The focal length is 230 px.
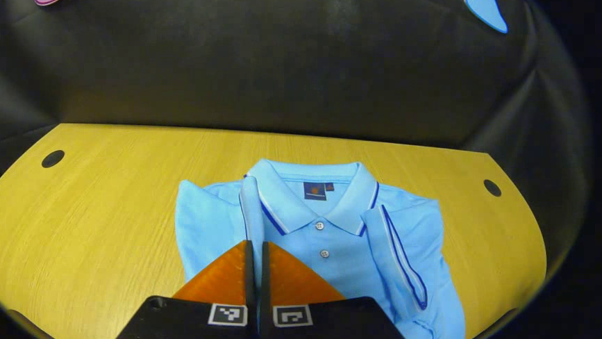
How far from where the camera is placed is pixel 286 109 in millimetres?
310

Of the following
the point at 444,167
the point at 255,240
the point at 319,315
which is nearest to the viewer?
the point at 319,315

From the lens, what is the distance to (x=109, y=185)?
0.201 m

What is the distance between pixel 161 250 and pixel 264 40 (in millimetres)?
290

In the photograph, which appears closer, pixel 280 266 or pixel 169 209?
pixel 280 266

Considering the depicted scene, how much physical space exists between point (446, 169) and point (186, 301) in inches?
16.01

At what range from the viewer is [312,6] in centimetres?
19.8

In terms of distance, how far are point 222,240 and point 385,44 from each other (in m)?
0.325

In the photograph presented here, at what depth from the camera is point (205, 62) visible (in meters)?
0.239

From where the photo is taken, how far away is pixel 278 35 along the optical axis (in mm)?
225

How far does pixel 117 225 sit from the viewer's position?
0.166m

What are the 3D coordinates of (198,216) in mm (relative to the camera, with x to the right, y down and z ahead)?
(-93, 52, 188)

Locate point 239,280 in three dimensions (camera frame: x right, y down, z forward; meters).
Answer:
(-0.028, 0.065, 0.097)

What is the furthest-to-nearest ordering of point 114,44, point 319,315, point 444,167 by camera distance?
point 444,167 > point 114,44 > point 319,315

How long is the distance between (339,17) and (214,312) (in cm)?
31.9

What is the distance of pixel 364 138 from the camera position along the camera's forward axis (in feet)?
1.190

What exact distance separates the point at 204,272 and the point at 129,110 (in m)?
0.342

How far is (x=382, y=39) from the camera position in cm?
23.5

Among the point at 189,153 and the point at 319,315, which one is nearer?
the point at 319,315

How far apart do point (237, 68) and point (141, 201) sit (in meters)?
0.224

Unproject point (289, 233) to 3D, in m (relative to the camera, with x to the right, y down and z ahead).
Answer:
(-0.009, 0.067, 0.200)

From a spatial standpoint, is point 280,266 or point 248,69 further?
point 248,69

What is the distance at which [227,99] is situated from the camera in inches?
11.33
